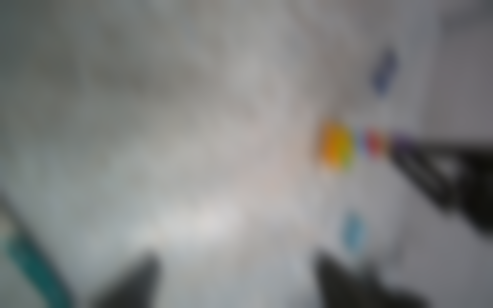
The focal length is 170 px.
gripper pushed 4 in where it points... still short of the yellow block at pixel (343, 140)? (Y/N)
Y
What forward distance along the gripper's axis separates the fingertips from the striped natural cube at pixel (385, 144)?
About 6 in.
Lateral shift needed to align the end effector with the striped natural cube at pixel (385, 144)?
For the striped natural cube at pixel (385, 144): 8 in right.
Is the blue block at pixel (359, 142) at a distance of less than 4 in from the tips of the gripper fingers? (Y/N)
N
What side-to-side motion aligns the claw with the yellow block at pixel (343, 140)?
Probably 7 in right.
